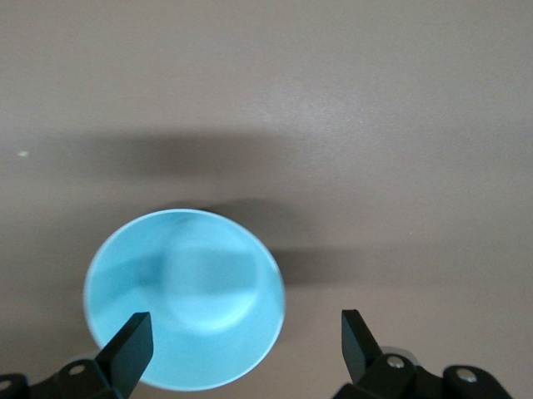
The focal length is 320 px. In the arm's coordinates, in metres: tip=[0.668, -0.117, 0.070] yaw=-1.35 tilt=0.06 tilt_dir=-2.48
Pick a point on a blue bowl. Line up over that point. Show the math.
Blue bowl: at (187, 266)
Where the gripper would land: (250, 266)
Error right in the image ≈ -0.045 m
Error up in the image ≈ 0.000 m
Image right, in the arm's axes = (cos(yaw), sin(yaw)) = (cos(-1.35), sin(-1.35)) = (0.219, -0.976)
Image up, in the arm's axes = (-sin(yaw), cos(yaw)) = (0.976, 0.219)
Move = error right × image right + error up × image up = -0.045 × (0.219, -0.976) + 0.000 × (0.976, 0.219) = (-0.010, 0.044) m
New position = tip + move = (0.668, -0.117) + (-0.010, 0.044) = (0.658, -0.073) m
Distance to move = √((-0.010)² + 0.044²) = 0.045 m
Lined up before the move (within 0.02 m)? 0.045 ≥ 0.02, so no
